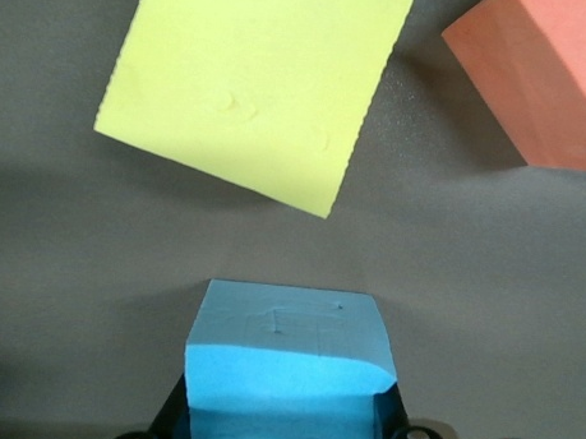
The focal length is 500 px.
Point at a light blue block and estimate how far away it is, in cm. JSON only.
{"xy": [289, 364], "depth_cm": 12.7}
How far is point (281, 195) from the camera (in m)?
0.124
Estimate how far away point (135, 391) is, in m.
0.187
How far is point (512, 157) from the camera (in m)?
0.190
